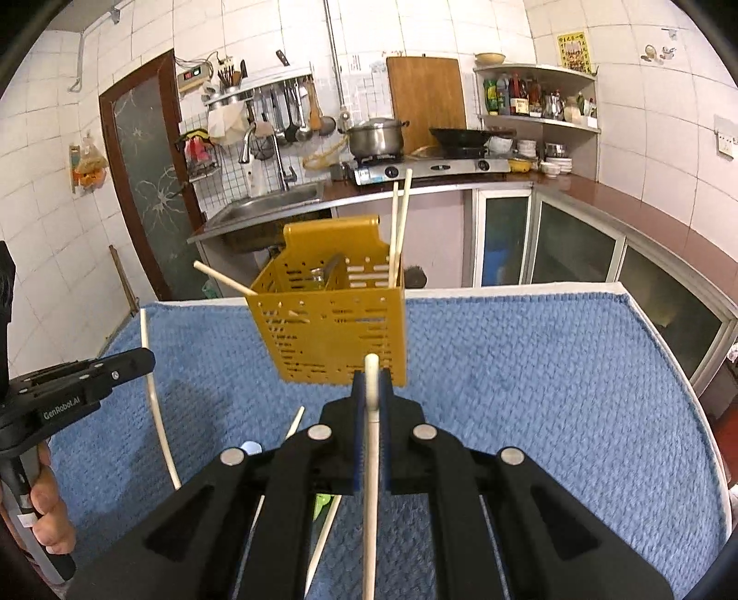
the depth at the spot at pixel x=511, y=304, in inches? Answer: approximately 15.6 inches
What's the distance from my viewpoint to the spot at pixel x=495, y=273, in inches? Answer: approximately 52.0 inches
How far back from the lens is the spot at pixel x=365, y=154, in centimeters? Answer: approximately 111.0 centimeters
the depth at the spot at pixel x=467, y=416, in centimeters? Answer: approximately 26.3 centimeters
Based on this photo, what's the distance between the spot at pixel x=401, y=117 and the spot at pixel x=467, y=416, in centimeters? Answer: approximately 155.4 centimeters
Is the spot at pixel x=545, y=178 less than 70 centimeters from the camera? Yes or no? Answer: no
